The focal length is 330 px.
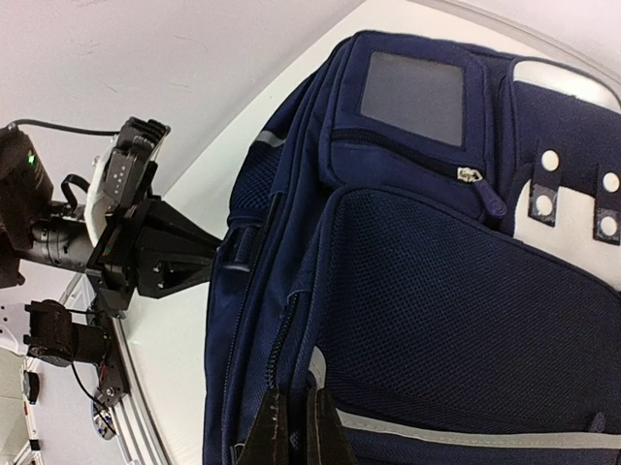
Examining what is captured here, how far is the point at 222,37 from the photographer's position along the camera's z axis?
17.29 inches

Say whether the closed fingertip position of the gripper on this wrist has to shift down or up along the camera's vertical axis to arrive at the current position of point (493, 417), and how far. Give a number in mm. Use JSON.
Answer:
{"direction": "down", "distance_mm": 38}

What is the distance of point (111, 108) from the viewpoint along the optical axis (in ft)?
1.379

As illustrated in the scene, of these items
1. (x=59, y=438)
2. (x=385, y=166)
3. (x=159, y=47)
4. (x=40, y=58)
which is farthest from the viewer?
(x=59, y=438)

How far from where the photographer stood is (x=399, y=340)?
0.143 m

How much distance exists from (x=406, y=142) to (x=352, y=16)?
39.9 cm

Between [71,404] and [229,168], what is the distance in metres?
0.554

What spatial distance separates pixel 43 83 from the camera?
1.089ft

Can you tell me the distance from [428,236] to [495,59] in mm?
183

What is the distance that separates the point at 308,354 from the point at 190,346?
0.355 metres

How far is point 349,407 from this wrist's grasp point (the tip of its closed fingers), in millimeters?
51

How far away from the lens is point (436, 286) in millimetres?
156

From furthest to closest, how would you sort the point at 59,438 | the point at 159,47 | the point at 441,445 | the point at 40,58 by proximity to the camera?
the point at 59,438, the point at 159,47, the point at 40,58, the point at 441,445

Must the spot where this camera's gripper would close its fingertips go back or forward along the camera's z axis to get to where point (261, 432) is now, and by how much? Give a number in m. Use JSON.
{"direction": "back", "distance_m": 0.023}

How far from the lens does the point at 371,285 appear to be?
0.154 m

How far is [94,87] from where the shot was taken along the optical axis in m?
0.385

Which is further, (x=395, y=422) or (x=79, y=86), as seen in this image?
(x=79, y=86)

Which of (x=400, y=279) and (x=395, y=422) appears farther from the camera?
(x=400, y=279)

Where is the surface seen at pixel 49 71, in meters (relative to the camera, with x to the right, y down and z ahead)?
(-0.346, -0.221, 0.328)

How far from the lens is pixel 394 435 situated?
124 millimetres

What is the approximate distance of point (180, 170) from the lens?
55.0 cm

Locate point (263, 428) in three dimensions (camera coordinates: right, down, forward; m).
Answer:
(-0.010, 0.048, 0.072)

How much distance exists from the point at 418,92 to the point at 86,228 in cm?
26.3

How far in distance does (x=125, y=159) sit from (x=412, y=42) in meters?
0.225

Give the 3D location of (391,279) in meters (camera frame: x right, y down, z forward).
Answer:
(0.042, 0.022, 0.156)

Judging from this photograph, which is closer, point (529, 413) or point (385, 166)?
point (529, 413)

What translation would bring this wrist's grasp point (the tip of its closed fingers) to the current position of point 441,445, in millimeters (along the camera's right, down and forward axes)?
(59, 44, 26)
